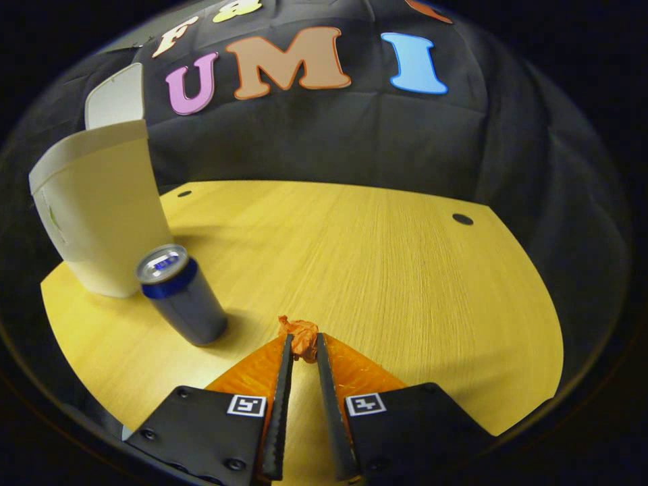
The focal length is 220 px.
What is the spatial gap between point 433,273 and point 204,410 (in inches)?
13.22

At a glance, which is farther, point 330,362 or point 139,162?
point 139,162

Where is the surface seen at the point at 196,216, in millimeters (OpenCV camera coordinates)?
(-320, -86, 498)

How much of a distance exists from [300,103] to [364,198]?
0.396 m

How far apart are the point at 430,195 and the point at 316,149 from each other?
39.5cm

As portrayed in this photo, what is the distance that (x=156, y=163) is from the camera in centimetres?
78.1

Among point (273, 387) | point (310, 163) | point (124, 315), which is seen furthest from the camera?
point (310, 163)

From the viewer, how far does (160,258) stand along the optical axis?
0.495ft

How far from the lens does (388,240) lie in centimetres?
39.2

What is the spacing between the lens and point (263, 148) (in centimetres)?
68.4

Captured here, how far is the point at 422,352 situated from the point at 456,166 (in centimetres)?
63.7

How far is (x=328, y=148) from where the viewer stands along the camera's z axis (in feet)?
2.121

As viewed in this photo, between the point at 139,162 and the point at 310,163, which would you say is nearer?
the point at 139,162

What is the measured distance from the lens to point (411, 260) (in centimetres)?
33.7

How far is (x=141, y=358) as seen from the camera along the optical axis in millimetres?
153

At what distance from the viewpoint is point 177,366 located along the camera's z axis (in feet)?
0.515

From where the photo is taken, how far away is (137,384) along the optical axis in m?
0.120

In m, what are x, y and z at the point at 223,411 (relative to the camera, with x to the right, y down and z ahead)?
(-0.035, 0.068, 0.050)

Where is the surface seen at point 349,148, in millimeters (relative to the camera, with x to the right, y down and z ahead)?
(85, -334, 634)

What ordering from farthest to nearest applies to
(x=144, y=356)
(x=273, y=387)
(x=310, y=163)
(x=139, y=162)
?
(x=310, y=163), (x=139, y=162), (x=144, y=356), (x=273, y=387)

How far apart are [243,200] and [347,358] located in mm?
560

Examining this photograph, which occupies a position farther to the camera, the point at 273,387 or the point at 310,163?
the point at 310,163

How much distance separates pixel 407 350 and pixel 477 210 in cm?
58.7
